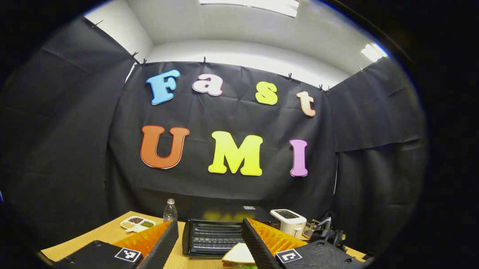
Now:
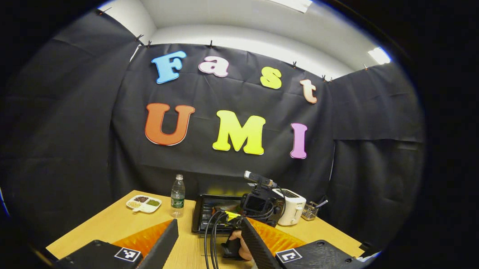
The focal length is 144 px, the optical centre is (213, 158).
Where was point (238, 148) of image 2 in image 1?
[235, 169]
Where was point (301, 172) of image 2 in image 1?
[303, 190]
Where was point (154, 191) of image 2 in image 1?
[150, 214]
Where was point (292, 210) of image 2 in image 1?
[291, 231]
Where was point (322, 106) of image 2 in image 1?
[321, 118]
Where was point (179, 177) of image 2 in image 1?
[170, 201]
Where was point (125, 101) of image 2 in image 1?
[121, 123]
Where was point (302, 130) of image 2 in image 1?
[302, 146]
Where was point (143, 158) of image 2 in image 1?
[139, 181]
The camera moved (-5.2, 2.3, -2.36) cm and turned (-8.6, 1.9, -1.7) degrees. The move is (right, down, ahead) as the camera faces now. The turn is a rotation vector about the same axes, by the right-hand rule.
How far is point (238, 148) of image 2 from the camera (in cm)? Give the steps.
Match in image 1: (235, 169)
Lens distortion: small
With the camera's turn undone = (235, 169) rotated by (8.6, -1.9, 1.7) degrees = (230, 148)
Shift in x = 230 − 238 = -8 px, too small to triangulate
Depth by eye ≈ 87.9 cm
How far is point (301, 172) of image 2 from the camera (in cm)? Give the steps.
Match in image 1: (303, 190)
Lens distortion: too large to triangulate
Depth by eye ≈ 89.8 cm
